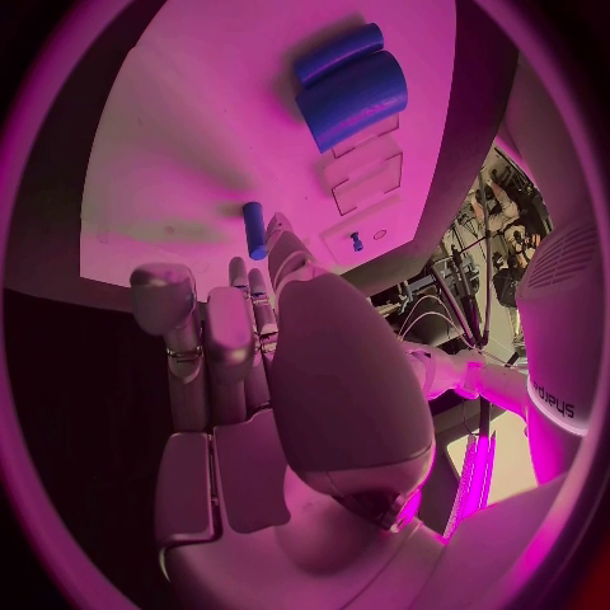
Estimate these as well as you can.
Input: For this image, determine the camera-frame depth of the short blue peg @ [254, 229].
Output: About 0.126 metres.
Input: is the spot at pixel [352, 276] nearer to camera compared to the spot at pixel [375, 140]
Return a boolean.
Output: False
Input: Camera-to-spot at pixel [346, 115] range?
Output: About 0.068 metres.
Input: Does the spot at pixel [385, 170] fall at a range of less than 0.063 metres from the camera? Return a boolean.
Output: False
